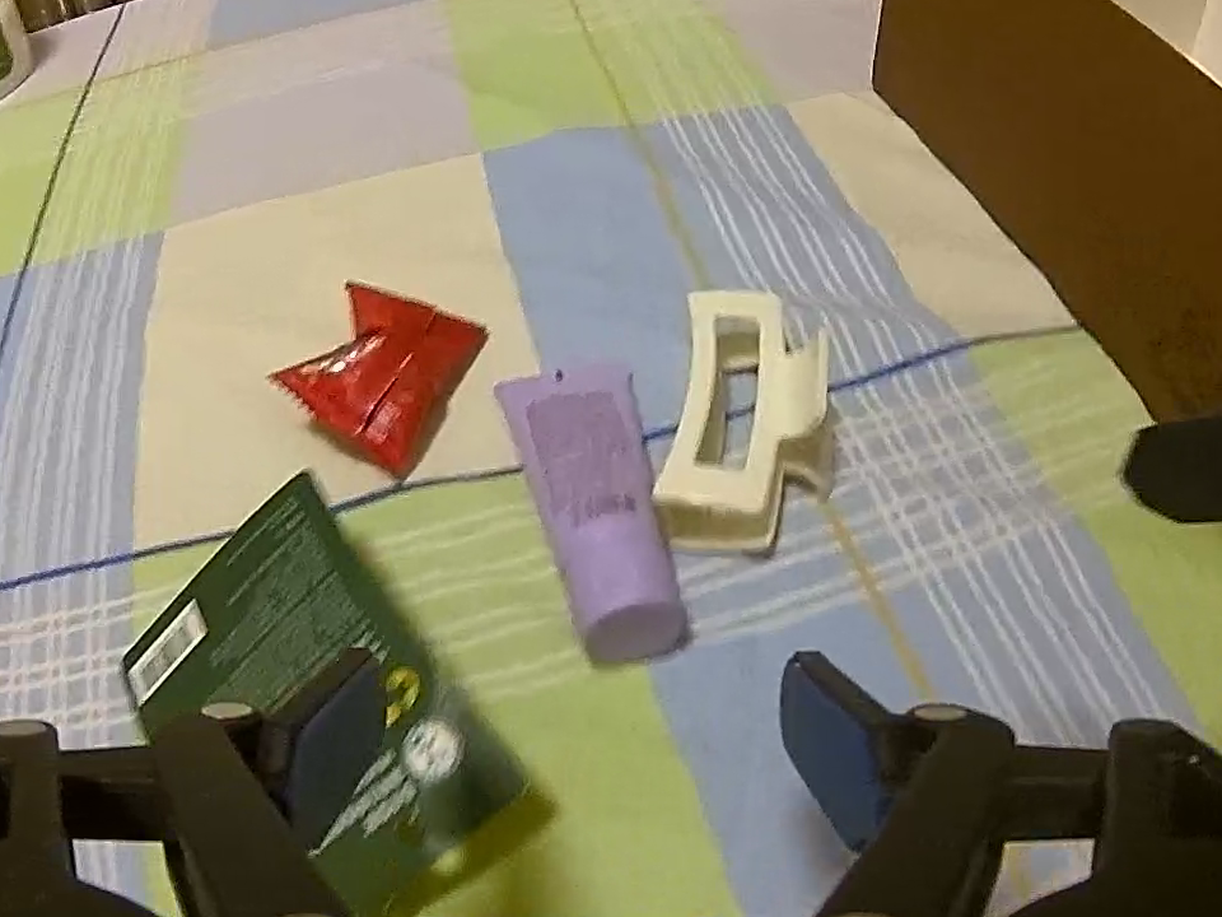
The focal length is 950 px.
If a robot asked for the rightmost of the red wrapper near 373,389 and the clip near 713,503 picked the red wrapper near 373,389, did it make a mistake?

yes

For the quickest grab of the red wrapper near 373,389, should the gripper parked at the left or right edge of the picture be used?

left

